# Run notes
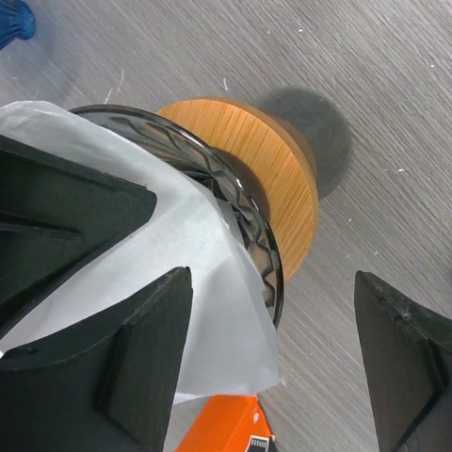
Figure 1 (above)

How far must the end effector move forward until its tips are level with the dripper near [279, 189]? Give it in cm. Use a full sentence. Projected onto the approach axis, the distance from the fingertips to the dripper near [279, 189] comes to 4.3 centimetres.
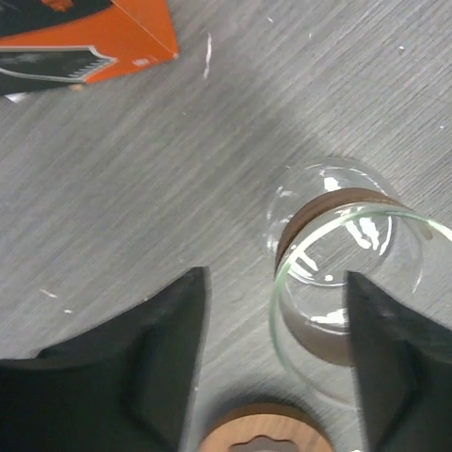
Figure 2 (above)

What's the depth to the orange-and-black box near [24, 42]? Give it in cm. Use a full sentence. The camera's distance to the orange-and-black box near [24, 42] comes out to 16.0 centimetres.
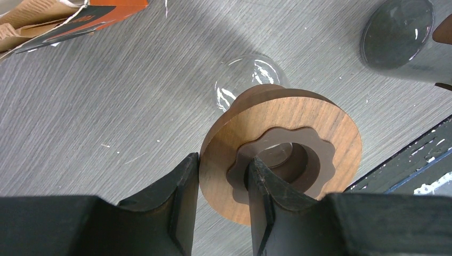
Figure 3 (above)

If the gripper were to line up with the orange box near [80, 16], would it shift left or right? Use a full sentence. To line up with the orange box near [80, 16], the gripper must shift left.
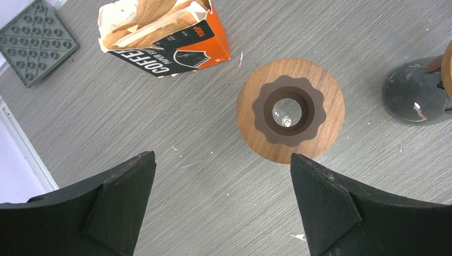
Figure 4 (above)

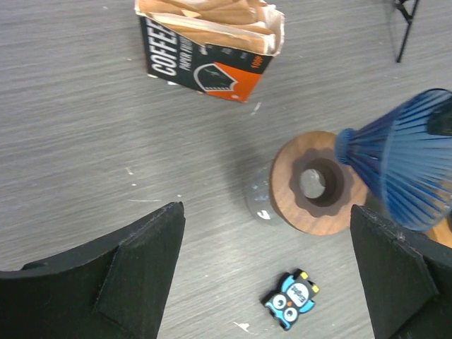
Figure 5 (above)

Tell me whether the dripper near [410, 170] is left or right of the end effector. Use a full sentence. Relative to the gripper, the dripper near [410, 170] is on the right.
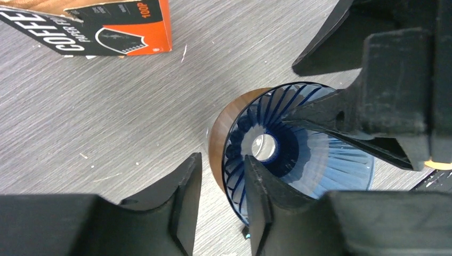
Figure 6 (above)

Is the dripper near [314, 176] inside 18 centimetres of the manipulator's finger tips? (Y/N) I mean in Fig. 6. Y.
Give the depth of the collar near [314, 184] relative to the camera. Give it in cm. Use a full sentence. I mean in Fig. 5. The distance from the camera to the collar near [314, 184] is 31.6 centimetres.
